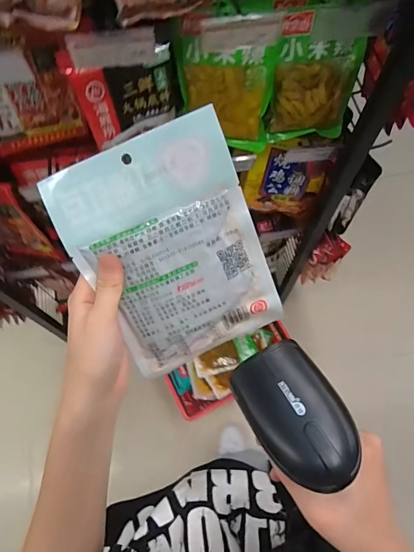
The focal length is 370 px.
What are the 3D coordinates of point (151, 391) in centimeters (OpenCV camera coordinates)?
(-19.1, 39.8, 128.4)

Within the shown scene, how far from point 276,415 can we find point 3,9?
22.21 inches

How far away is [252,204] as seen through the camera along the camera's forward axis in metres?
0.912

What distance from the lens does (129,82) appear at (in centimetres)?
53.6

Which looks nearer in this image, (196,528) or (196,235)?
(196,235)

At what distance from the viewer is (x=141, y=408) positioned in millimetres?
1272

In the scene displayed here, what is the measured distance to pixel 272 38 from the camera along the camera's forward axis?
1.577ft

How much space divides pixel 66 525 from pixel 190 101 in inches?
23.42

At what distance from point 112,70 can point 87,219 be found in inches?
13.20

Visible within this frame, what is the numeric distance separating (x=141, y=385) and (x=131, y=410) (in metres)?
0.087

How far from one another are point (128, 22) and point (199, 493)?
580mm

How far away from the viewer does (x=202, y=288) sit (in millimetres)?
312

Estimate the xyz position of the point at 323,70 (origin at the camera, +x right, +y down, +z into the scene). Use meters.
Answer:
(0.188, -0.330, 0.600)

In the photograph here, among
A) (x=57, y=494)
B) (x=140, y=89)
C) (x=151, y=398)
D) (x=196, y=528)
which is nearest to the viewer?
(x=57, y=494)

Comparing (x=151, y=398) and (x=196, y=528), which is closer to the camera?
(x=196, y=528)

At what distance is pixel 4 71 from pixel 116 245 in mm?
440

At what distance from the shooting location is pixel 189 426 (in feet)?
4.121

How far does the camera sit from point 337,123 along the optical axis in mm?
689

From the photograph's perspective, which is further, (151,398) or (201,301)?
(151,398)

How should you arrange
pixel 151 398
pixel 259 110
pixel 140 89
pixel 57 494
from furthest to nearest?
pixel 151 398
pixel 259 110
pixel 140 89
pixel 57 494

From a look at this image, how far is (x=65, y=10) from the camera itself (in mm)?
470

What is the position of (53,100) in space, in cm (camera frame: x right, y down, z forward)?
(-25.3, -28.9, 61.3)

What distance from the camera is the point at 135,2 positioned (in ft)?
1.479
